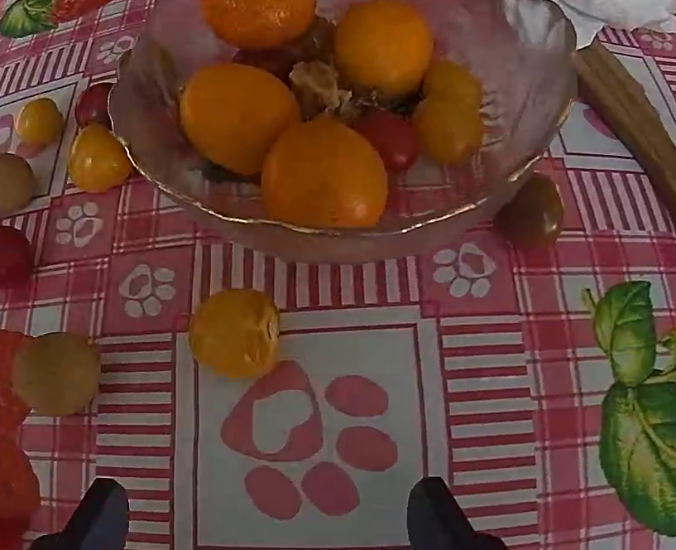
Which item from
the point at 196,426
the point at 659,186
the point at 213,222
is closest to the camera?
the point at 213,222

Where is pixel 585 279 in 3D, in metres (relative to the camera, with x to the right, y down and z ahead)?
(0.079, -0.001, 0.150)

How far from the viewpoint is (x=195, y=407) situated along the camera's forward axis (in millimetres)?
138

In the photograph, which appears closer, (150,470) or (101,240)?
(150,470)

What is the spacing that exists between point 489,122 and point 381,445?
0.103 m

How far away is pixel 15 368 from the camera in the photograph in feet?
0.411

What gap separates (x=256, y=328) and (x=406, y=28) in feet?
0.347

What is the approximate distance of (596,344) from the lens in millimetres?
141

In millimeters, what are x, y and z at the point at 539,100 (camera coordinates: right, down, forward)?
(58, -51, 131)

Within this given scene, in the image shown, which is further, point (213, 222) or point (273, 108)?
point (273, 108)

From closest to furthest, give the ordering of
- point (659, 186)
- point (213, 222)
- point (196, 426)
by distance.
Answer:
point (213, 222) < point (196, 426) < point (659, 186)

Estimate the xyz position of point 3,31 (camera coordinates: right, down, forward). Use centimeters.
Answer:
(-18.0, -15.0, 22.2)

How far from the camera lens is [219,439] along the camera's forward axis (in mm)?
134

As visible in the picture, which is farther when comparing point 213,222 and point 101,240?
point 101,240

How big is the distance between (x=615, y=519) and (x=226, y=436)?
0.117 meters

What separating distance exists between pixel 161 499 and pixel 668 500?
0.154 m

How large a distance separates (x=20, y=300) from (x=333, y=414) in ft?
0.378

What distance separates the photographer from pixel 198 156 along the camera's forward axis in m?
0.150

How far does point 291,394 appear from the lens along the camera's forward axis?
13.9 centimetres

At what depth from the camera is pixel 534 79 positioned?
0.136 metres

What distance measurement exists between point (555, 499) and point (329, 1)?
173 millimetres

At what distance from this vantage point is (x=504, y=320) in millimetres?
145

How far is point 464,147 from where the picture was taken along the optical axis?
0.151m
